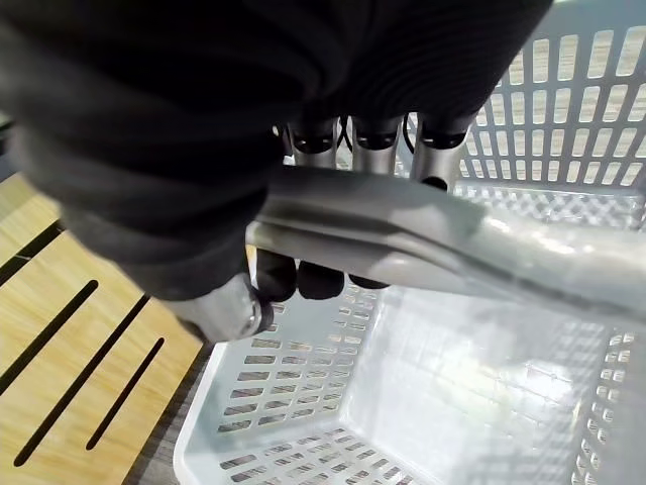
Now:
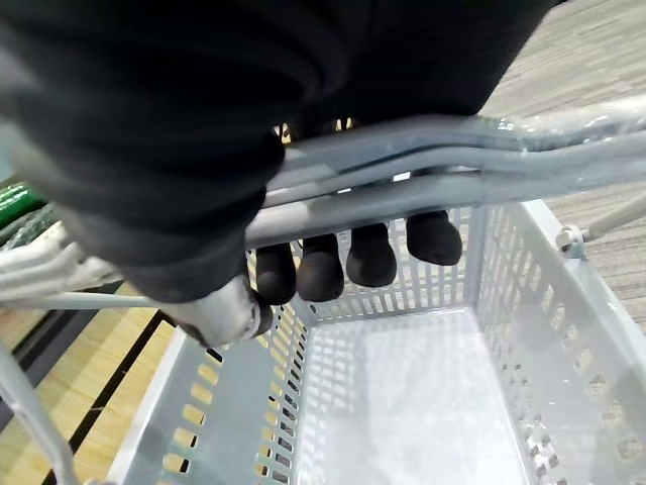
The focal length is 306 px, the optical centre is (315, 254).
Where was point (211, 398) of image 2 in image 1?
hidden
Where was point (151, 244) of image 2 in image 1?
on the gripper
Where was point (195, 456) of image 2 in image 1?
hidden
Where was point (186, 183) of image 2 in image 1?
on the gripper
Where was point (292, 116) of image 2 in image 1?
on the gripper
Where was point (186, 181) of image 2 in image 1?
on the gripper
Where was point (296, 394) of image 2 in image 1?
hidden
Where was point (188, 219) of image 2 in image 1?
on the gripper
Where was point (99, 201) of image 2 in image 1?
on the gripper
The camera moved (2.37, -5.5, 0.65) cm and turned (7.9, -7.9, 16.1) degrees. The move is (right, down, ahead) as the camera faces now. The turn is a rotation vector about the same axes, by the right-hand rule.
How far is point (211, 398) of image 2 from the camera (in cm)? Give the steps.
Match in image 1: hidden, so can't triangulate
Depth by eye ≈ 24.0 cm
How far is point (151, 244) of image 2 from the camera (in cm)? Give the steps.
Match in image 1: it moves with the camera, so can't triangulate
Depth by eye ≈ 6.2 cm
